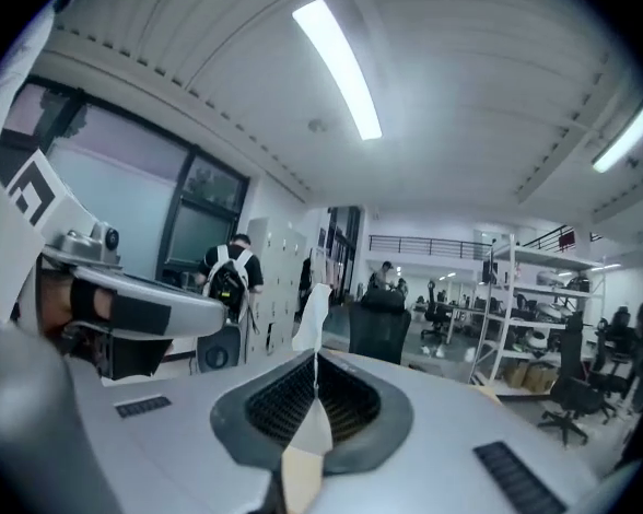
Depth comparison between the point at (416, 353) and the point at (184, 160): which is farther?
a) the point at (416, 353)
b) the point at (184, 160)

a

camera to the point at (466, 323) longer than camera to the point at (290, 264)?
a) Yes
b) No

a

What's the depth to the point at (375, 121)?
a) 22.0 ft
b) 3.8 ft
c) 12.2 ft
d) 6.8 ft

b

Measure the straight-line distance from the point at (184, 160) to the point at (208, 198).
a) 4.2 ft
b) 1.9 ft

b

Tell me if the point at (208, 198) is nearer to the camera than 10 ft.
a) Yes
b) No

a

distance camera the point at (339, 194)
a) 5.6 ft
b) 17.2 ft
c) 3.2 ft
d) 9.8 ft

d

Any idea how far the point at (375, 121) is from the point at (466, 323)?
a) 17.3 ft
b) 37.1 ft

a

